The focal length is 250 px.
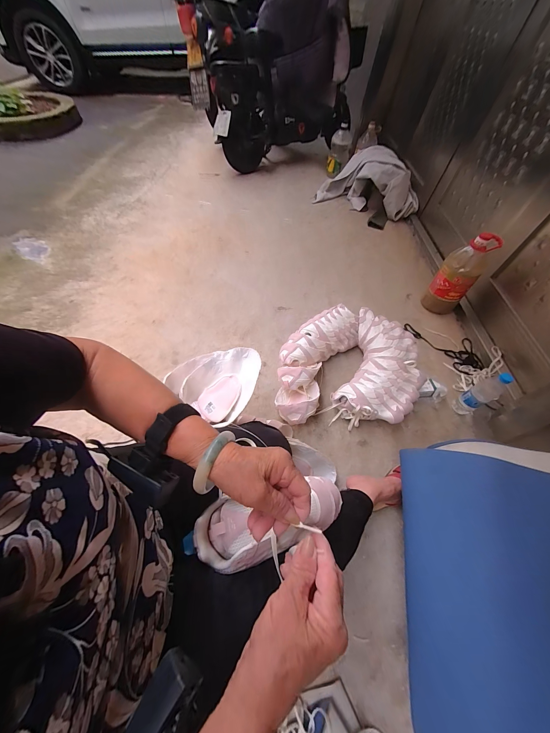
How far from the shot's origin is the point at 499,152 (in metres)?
1.170

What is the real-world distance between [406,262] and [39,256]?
2103 millimetres

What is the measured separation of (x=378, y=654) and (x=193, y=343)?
1075mm

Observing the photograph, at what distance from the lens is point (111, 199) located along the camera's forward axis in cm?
180.1

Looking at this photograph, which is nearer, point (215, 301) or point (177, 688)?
point (177, 688)

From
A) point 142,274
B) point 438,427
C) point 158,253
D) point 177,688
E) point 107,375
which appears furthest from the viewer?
point 158,253

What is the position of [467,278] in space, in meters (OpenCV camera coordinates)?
(0.820, -0.375, 1.064)

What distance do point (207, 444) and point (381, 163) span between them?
2122 millimetres

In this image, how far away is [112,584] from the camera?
22.2 cm

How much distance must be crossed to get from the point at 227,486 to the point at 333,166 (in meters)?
2.640

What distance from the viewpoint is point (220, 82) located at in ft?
5.940

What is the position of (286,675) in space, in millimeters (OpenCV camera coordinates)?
(8, 214, 173)

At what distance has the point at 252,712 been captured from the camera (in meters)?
0.165

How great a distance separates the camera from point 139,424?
0.874ft

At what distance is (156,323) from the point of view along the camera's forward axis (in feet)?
3.678

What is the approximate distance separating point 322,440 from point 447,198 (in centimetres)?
166.4

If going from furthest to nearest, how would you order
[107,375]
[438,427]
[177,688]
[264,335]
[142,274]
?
[142,274], [264,335], [438,427], [107,375], [177,688]

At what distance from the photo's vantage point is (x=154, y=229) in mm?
1601

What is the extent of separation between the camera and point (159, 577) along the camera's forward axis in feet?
0.981

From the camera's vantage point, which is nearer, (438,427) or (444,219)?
(438,427)

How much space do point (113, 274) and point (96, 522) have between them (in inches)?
59.13

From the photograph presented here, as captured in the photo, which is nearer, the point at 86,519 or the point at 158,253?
the point at 86,519

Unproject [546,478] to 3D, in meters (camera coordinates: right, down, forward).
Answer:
(0.589, 0.243, 0.542)
